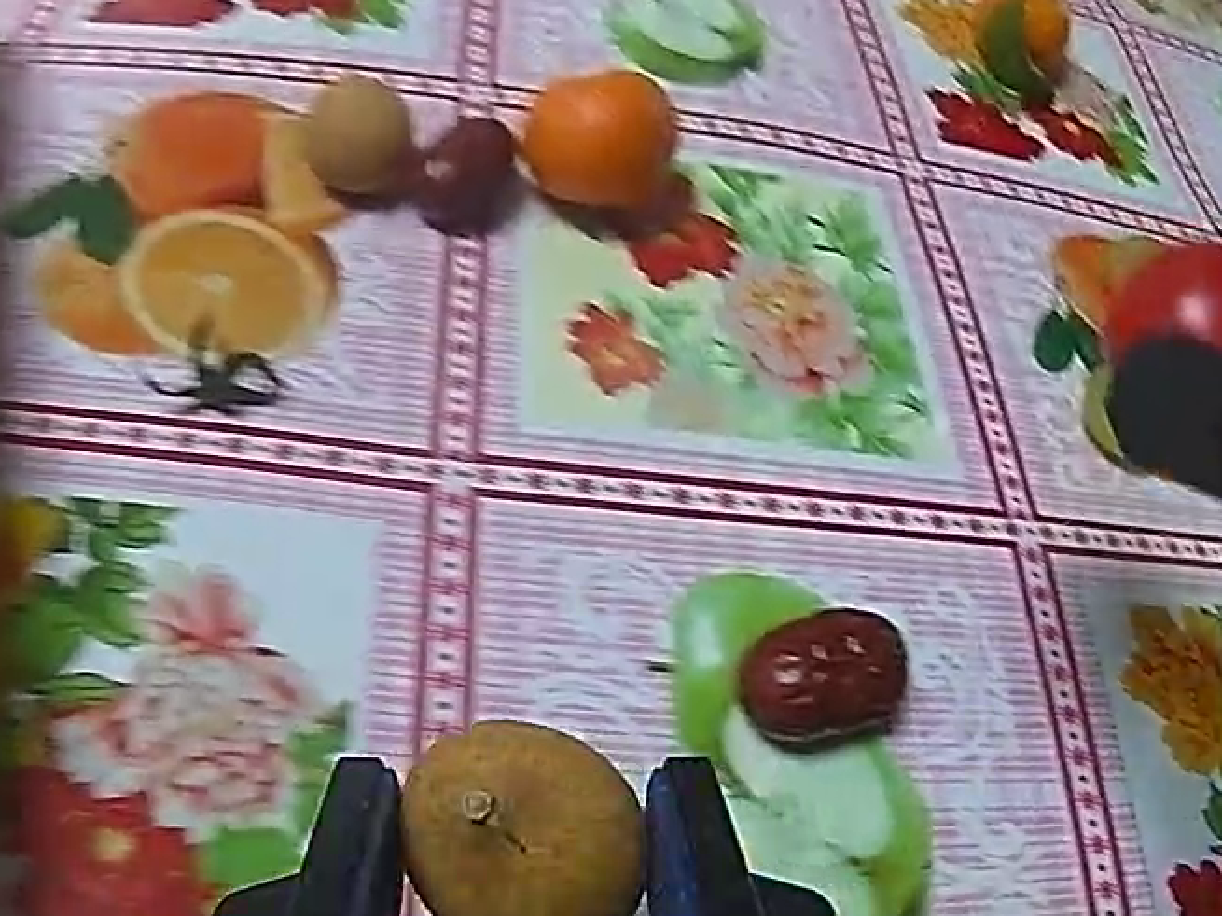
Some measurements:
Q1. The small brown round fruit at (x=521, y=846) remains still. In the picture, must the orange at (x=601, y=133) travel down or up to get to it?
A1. Down

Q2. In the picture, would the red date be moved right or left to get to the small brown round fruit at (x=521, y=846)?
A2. Left

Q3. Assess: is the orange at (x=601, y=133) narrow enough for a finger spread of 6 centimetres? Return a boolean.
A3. True

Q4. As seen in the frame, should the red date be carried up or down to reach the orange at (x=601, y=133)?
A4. Up

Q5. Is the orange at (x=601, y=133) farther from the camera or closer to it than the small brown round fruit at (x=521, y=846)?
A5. Farther

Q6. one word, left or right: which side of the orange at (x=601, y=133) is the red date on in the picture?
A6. Right

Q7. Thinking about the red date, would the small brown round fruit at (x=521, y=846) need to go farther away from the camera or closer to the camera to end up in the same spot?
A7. Farther

